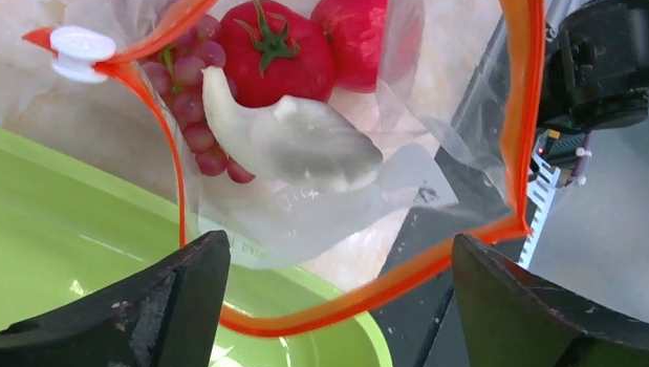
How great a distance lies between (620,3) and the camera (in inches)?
11.64

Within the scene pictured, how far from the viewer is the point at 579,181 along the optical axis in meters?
0.45

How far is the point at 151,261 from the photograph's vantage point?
28.2cm

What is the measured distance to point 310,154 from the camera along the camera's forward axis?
8.43 inches

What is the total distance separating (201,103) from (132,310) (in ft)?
0.56

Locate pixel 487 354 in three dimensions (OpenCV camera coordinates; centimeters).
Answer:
(4.1, 4.3, 11.2)

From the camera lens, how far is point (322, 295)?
24.3 centimetres

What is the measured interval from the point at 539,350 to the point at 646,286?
0.51 m

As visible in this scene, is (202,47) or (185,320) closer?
(185,320)

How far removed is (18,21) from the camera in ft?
0.90

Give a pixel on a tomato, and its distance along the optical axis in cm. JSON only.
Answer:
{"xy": [267, 40], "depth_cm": 26.3}

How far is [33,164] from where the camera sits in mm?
199

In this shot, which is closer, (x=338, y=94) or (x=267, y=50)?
(x=267, y=50)

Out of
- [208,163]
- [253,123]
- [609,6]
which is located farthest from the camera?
[609,6]

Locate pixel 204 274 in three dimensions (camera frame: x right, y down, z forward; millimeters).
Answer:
(-33, 25, 127)

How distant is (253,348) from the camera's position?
0.30m

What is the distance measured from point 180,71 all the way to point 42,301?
0.15m

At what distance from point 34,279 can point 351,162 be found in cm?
19.3
